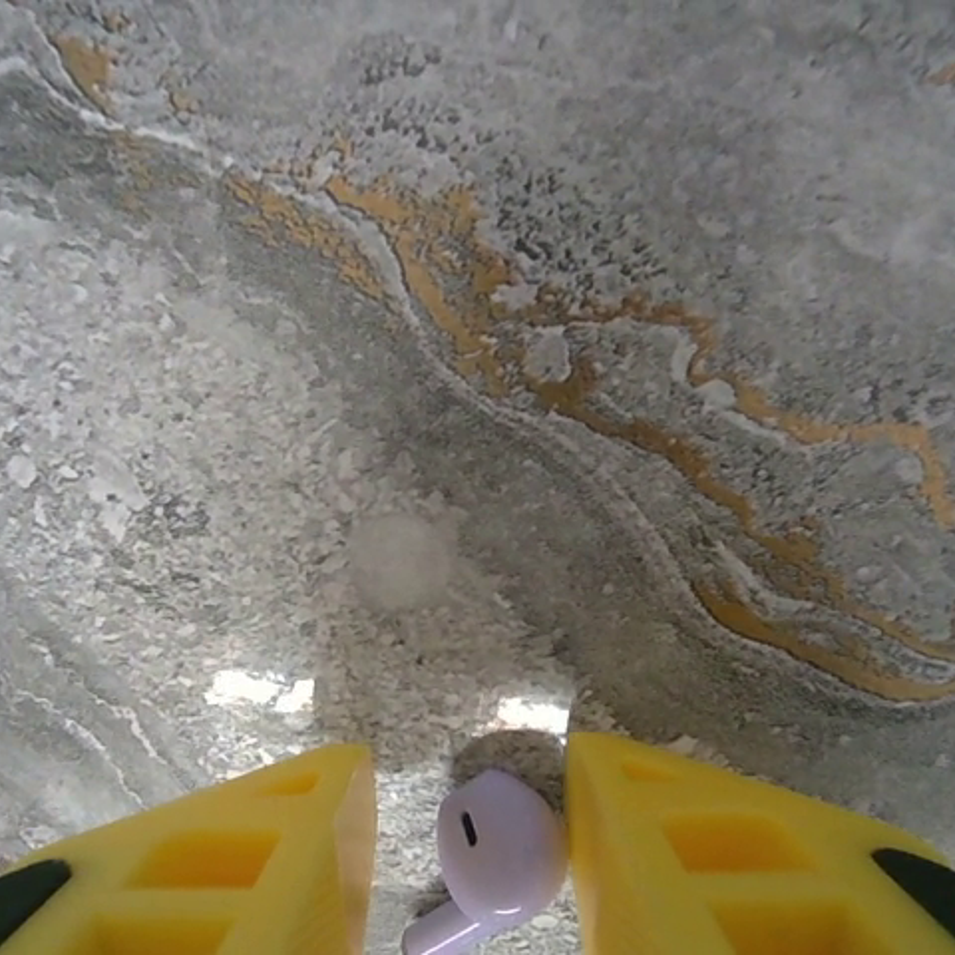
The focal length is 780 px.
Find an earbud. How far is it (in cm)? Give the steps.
Pixel: (504, 850)
Edge pixels: (440, 859), (558, 893)
Apparent size = sqrt((558 - 440)^2 + (893 - 859)^2) = 123 px
Real size ≈ 1.4 cm
Distance = focal length * real size / apparent size = 780 * 1.4 / 123 = 8.9 cm
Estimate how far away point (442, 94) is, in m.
0.07
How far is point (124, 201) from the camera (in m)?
0.08
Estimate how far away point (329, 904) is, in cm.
6.8
